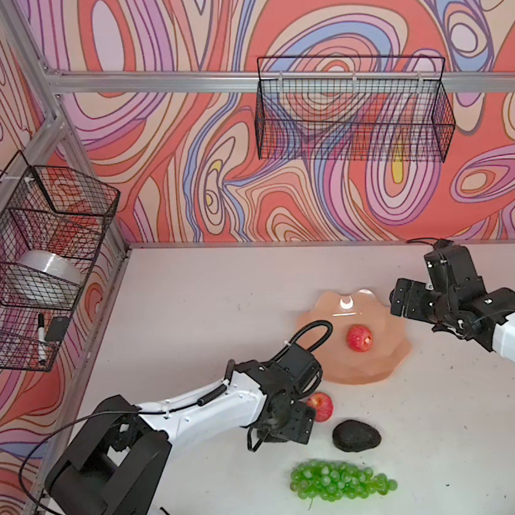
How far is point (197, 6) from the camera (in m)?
0.840
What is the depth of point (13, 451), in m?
0.820
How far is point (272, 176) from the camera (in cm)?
111.9
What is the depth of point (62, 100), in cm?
94.1
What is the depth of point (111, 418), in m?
0.461
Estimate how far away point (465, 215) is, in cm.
121.7
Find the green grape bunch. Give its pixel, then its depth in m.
(317, 479), 0.796 m
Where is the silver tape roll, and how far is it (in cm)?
(63, 267), 75.0 cm
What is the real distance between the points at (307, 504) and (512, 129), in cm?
91.5
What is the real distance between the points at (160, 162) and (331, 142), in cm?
41.0
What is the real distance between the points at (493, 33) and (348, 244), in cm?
59.9
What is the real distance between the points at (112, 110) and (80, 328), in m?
0.502
